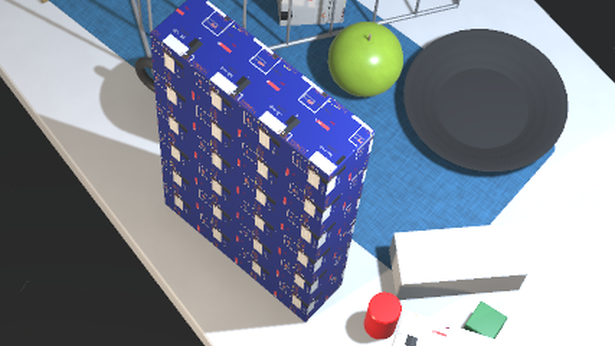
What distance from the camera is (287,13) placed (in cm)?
140.4

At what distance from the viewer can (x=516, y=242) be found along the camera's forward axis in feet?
4.189

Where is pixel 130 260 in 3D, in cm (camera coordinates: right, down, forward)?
(-26.7, 13.1, 197.9)

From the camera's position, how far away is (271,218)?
1140mm

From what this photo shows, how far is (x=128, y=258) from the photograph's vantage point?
6.495 feet

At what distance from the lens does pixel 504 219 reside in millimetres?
1334

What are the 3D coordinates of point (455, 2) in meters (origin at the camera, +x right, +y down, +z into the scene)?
(0.160, -0.184, 1.445)

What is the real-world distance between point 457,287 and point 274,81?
13.71 inches

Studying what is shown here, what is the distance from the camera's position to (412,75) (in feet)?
4.529

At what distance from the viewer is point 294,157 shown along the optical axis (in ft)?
3.334

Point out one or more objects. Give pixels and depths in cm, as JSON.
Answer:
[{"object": "plate", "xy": [486, 100], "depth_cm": 139.2}, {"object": "box", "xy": [457, 261], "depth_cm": 126.4}]

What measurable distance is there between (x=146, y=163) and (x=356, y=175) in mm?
347

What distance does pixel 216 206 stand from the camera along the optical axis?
3.996 feet
